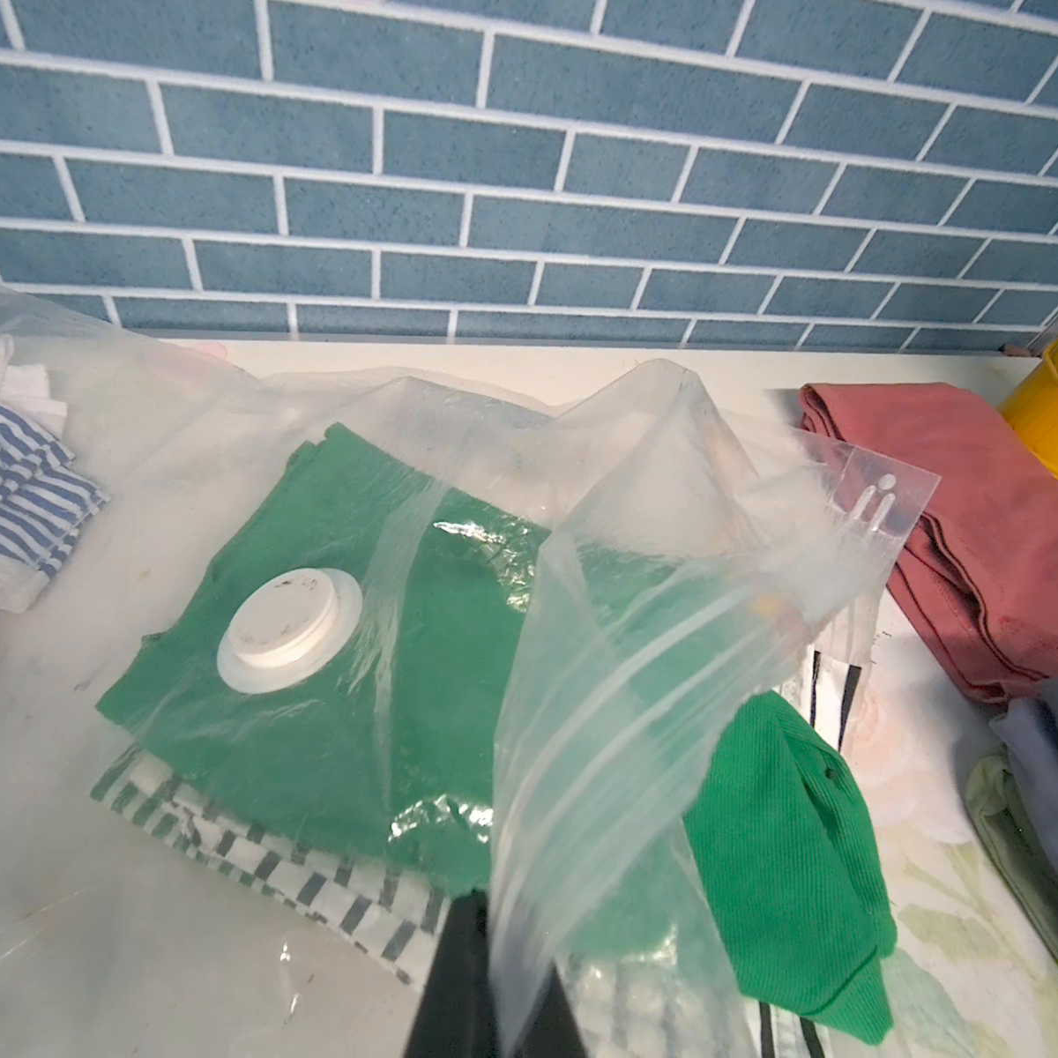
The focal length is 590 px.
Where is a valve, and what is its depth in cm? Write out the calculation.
Location: (291, 627)
Edges: (253, 593), (325, 666)
Span in the image = √((325 - 253)² + (666 - 593)²) = 103 px
Actual span ≈ 4.4 cm
Distance = focal length × actual span / span in the image = 590 × 4.4 / 103 = 25.2 cm
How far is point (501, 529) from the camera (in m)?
0.306
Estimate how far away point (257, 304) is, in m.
0.431
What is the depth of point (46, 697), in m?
0.257
